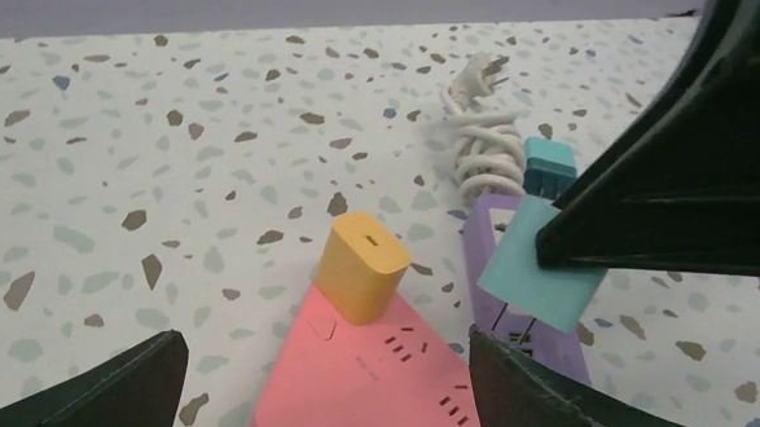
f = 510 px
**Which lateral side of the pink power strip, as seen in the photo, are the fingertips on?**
left

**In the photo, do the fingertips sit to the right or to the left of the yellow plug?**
left

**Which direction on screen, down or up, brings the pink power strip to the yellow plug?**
up

